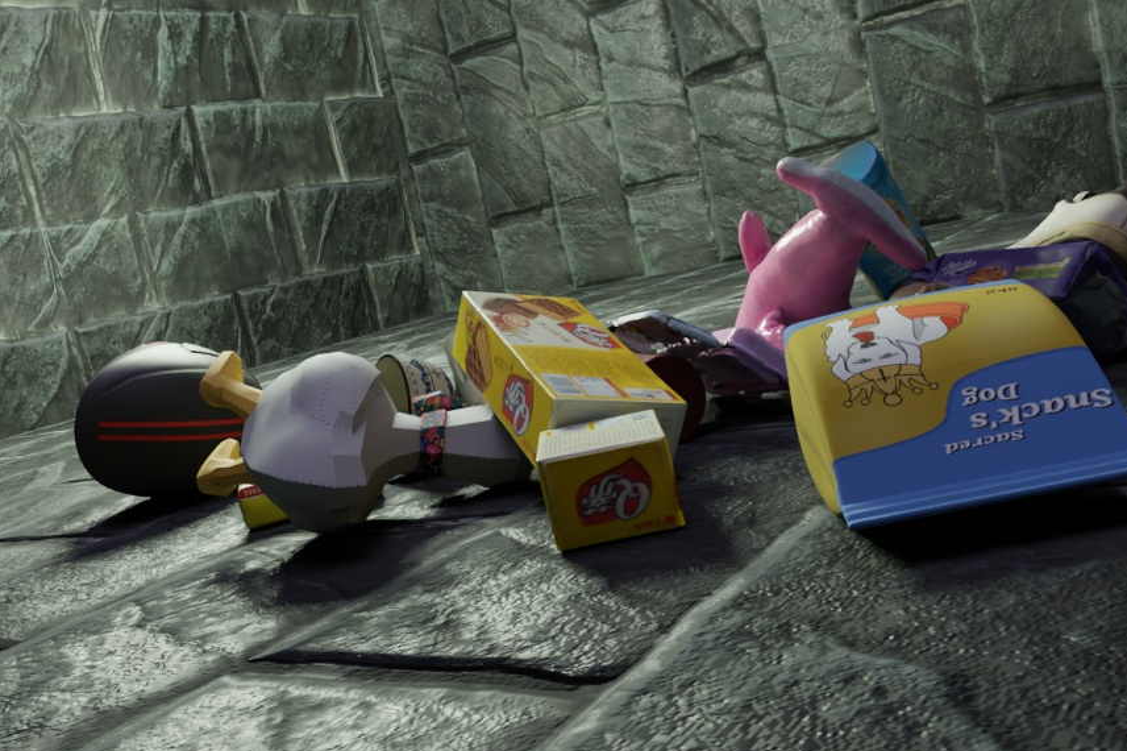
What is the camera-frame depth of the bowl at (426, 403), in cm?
113.0
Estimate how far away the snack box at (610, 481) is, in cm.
79.0
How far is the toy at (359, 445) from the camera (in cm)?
95.1
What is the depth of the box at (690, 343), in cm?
109.2
